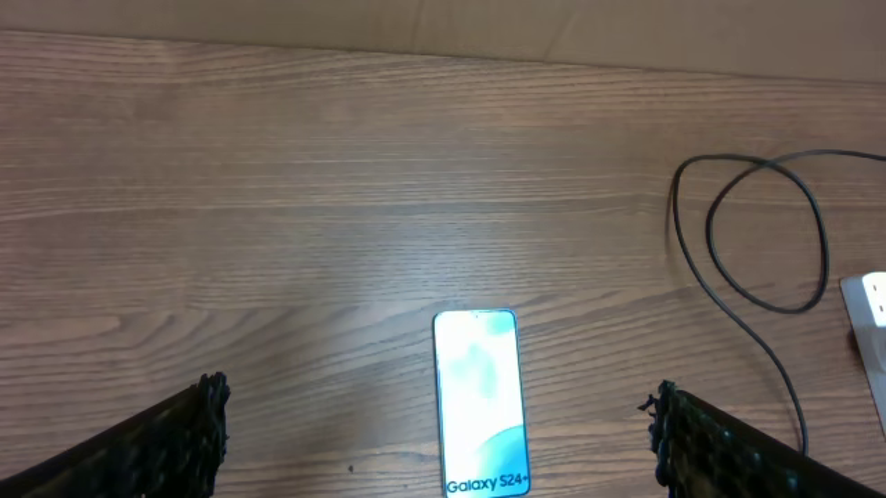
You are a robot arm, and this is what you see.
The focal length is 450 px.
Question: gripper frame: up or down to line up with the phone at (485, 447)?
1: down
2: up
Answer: 1: down

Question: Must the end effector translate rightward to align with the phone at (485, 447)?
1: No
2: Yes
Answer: 2: Yes

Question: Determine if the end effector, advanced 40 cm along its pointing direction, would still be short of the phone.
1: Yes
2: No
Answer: 2: No

